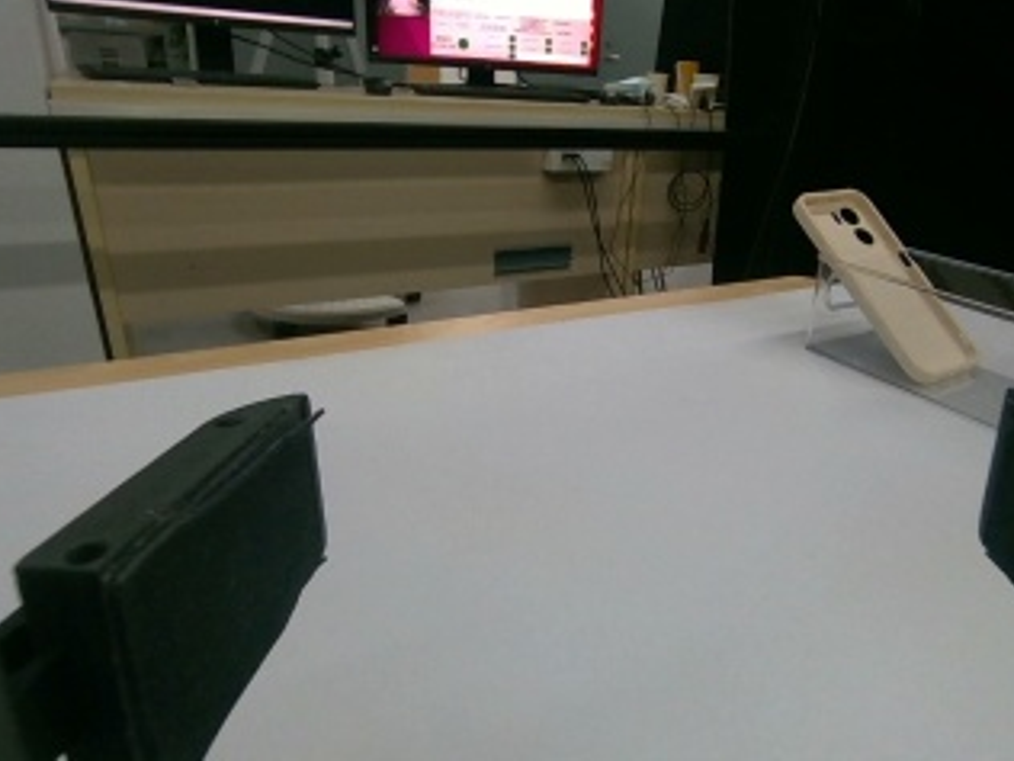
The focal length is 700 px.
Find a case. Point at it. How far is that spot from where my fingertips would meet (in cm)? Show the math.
Where the fingertips would meet: at (642, 415), depth ≈ 11.2 cm
Case: at (884, 284), depth ≈ 48.5 cm
Forward = object depth - fingertip depth = 48.5 - 11.2 = 37.3 cm
Right of the fingertips ≈ 20.5 cm
Down from the fingertips ≈ -6.9 cm
Straight-line distance = √(forward² + right² + down²) = √(37.3² + 20.5² + (-6.9)²) = 43.1 cm
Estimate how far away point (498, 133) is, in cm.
121.8
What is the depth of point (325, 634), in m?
0.24
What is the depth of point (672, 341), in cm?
52.8
